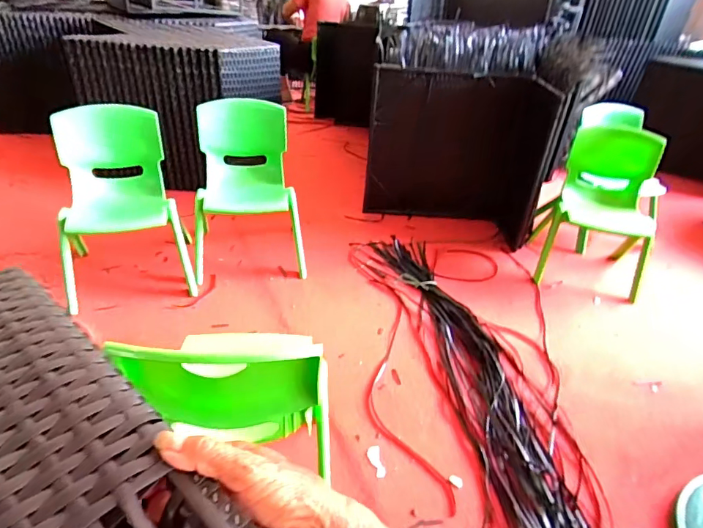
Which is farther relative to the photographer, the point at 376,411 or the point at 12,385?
the point at 376,411

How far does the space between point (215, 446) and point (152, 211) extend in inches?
50.86

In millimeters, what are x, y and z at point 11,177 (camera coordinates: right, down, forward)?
(-1505, -381, 2043)

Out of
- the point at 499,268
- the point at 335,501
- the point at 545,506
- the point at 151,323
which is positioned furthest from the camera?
the point at 499,268

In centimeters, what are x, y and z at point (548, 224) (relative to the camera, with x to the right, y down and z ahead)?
(69.7, -13.9, 163.8)

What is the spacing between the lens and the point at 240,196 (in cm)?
149.6

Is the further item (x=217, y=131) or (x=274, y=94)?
(x=274, y=94)

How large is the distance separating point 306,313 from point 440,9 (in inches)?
78.37

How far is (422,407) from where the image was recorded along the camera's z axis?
1.16 m

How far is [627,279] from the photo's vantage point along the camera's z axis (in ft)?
4.88

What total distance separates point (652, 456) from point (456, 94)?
4.390 feet

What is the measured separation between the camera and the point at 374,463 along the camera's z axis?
1021mm

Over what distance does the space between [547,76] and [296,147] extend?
4.503 feet

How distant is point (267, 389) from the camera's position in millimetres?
695

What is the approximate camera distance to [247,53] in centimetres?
187.1

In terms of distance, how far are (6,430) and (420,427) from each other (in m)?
0.97

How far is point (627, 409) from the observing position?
116.4cm

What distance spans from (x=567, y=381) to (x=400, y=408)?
1.897 feet

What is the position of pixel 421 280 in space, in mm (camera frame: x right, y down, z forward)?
(241, 57, 1591)

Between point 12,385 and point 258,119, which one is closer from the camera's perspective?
point 12,385

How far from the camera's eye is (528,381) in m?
1.25

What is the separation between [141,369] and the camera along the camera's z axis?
683 millimetres

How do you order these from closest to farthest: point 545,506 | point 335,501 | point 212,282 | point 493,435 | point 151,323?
1. point 335,501
2. point 545,506
3. point 493,435
4. point 151,323
5. point 212,282
